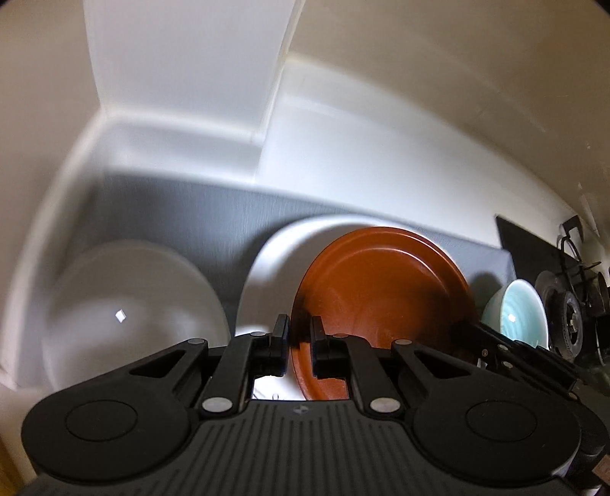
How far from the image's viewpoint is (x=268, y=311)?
7.63 inches

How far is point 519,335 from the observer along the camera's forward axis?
0.287m

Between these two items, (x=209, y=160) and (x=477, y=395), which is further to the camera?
(x=209, y=160)

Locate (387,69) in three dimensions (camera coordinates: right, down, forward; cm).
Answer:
(10.7, -23.2, 29.2)

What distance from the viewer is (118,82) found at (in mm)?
174

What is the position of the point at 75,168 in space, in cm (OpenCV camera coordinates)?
(-17.6, -6.8, 16.4)

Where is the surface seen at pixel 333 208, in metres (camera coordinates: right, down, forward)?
(0.031, -0.045, 0.270)

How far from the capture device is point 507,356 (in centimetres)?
14.1

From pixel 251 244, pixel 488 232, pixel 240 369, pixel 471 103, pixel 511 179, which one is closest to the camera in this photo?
pixel 240 369

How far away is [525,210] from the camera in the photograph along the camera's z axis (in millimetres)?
428

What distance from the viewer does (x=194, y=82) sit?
18.7 cm

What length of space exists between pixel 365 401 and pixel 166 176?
0.234 meters

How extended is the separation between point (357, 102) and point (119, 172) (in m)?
0.292

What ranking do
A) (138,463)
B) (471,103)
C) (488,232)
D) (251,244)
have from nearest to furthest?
(138,463), (251,244), (471,103), (488,232)

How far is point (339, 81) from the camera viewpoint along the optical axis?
0.309 metres

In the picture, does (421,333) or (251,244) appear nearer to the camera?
(421,333)

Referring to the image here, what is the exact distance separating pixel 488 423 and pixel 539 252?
20.92 inches

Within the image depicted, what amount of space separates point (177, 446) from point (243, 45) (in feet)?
0.719

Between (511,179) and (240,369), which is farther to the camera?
(511,179)

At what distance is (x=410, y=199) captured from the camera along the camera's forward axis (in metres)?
0.321

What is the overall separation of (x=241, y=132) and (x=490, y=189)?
41.2 centimetres

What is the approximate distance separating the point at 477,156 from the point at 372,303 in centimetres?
36.0

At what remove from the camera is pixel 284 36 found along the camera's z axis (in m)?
0.154
